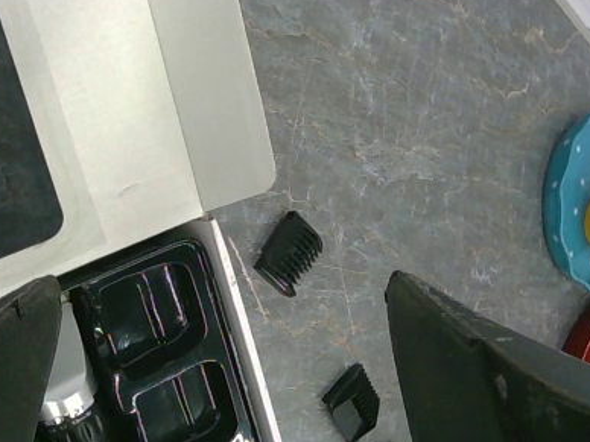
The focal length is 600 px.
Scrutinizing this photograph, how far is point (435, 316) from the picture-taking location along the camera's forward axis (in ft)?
0.39

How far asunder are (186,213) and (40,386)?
17.8 centimetres

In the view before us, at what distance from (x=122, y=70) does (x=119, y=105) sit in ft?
0.05

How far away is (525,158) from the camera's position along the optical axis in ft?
2.03

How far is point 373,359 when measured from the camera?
0.49 meters

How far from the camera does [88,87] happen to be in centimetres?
26.3

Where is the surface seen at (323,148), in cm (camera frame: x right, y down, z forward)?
(2.0, -5.3, 44.1)

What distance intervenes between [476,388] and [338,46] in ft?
1.25

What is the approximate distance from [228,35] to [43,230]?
4.66 inches

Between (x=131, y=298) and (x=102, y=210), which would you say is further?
(x=131, y=298)

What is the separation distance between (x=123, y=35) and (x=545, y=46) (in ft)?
1.64

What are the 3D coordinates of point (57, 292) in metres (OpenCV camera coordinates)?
(-0.058, 0.018, 0.141)

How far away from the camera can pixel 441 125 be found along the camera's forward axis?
0.53 m

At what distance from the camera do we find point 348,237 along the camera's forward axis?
0.46m

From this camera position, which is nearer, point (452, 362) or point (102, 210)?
point (452, 362)

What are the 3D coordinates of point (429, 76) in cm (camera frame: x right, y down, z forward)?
(11.2, -12.2, 51.5)

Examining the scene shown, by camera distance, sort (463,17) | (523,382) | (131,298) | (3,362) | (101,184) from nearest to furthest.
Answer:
(523,382), (3,362), (101,184), (131,298), (463,17)

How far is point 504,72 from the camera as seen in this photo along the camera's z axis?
0.59 meters

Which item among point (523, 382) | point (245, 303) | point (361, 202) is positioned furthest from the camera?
point (361, 202)

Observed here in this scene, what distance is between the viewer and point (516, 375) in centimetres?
8.8

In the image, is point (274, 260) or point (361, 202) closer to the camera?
point (274, 260)

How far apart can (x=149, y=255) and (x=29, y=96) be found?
96mm

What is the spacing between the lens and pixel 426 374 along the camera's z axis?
12.3 cm
